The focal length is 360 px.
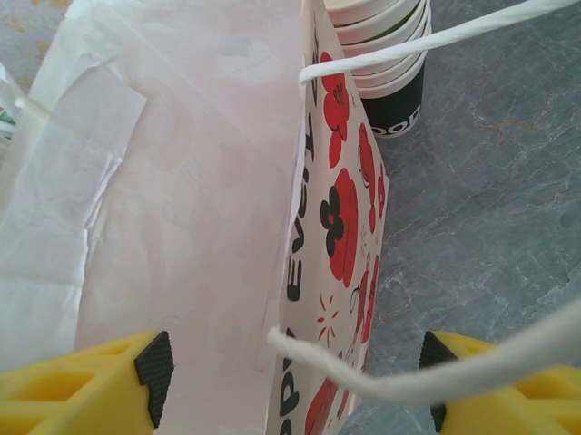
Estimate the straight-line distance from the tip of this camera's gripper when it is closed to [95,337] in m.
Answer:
0.147

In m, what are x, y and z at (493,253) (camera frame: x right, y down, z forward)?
(0.174, 0.034, 0.309)

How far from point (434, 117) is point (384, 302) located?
194 millimetres

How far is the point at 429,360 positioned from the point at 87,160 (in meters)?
0.183

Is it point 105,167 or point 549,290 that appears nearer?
point 105,167

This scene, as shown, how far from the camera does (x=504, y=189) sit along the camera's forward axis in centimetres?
31.9

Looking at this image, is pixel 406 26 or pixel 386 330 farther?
pixel 386 330

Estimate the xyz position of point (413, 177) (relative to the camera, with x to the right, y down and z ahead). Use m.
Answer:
(0.119, -0.037, 0.353)

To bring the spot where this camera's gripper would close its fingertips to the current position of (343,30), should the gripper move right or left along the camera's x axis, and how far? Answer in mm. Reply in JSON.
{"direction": "right", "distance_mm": 30}

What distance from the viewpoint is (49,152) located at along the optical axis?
168 millimetres

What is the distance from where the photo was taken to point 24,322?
160 millimetres

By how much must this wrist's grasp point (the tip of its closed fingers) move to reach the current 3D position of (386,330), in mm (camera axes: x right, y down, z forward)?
(84, 71, 230)

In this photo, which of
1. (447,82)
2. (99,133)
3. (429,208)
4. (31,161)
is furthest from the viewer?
(447,82)

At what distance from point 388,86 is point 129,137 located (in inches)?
7.45

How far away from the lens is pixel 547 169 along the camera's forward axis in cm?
31.1

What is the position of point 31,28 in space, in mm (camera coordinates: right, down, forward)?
(-326, -231, 436)

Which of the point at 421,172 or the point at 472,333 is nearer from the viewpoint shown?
the point at 472,333

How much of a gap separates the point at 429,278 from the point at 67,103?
0.300 m

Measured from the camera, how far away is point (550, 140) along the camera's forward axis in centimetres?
31.6

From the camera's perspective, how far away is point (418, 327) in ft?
1.031

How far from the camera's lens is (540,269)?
29.3 cm

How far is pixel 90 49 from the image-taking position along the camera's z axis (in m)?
0.171

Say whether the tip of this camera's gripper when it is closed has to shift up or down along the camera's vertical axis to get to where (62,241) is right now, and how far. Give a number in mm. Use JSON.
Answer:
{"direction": "up", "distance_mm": 21}

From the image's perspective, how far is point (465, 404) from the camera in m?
0.071

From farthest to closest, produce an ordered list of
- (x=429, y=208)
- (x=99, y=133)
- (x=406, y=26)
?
1. (x=429, y=208)
2. (x=406, y=26)
3. (x=99, y=133)

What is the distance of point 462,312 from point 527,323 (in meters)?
0.049

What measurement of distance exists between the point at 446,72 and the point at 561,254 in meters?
0.208
